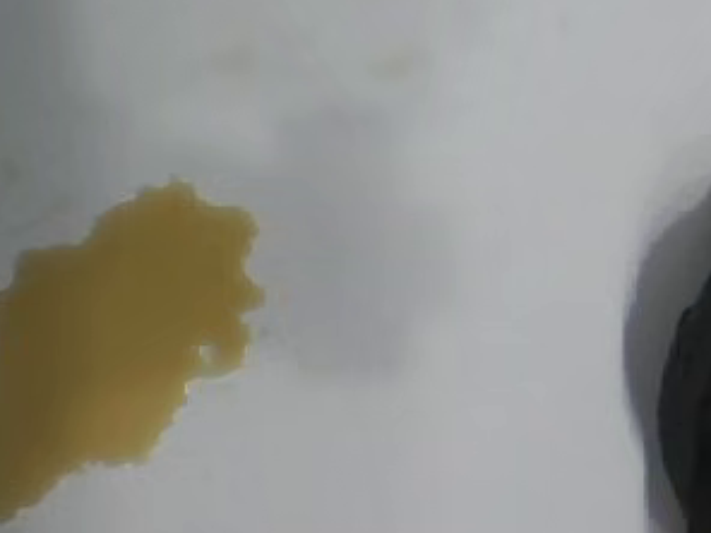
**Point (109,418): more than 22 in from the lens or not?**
no

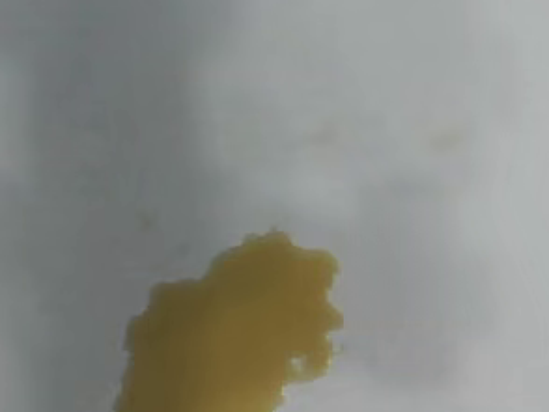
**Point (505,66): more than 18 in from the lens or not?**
no

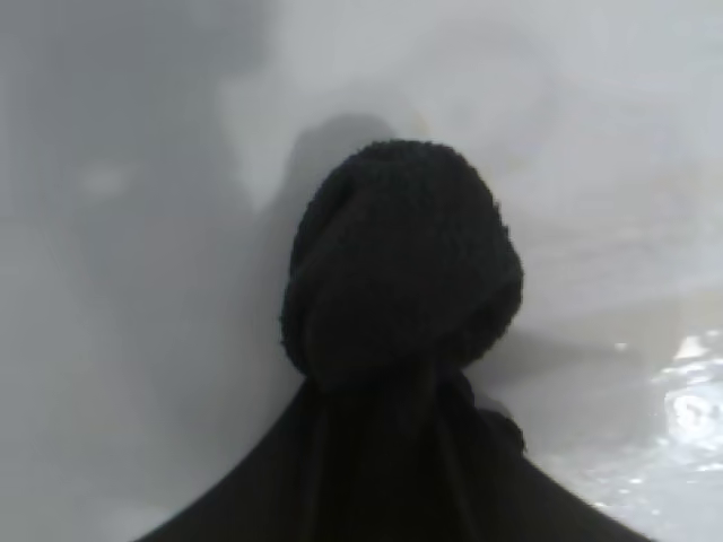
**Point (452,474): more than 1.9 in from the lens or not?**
yes

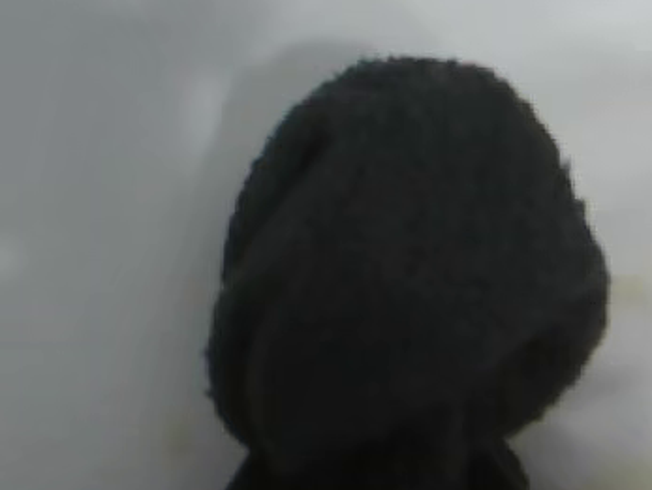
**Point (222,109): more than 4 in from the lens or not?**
yes

